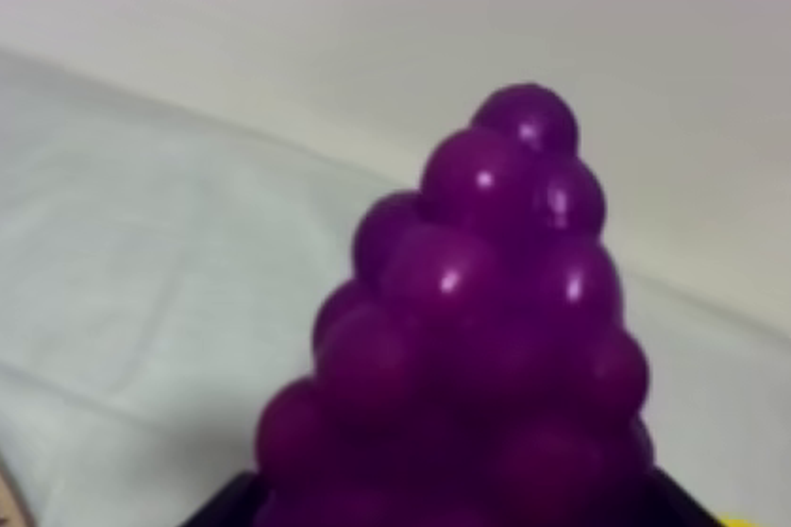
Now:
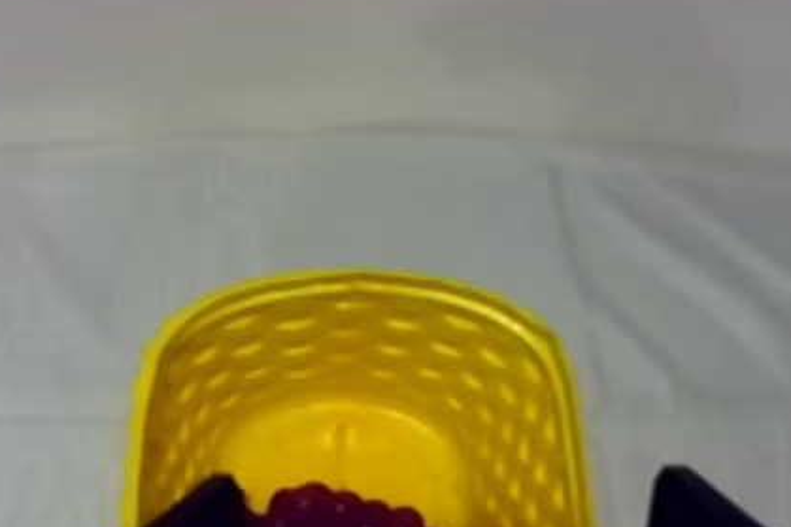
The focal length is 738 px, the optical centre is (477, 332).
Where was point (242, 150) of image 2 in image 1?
hidden
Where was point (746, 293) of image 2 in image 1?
out of view
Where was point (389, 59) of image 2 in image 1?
[770, 263]
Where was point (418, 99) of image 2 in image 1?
[771, 301]
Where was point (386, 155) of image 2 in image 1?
[722, 341]
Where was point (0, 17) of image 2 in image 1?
[414, 53]
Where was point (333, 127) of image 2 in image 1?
[685, 293]
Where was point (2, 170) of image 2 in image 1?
[340, 196]
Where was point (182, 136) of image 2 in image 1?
hidden
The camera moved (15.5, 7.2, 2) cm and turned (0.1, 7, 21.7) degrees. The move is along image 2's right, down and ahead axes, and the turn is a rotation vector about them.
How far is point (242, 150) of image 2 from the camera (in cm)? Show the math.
In image 1: hidden, so can't triangulate
Depth ~ 44.6 cm
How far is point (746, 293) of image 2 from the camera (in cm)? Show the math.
In image 1: out of view, so can't triangulate
Depth ~ 47.1 cm
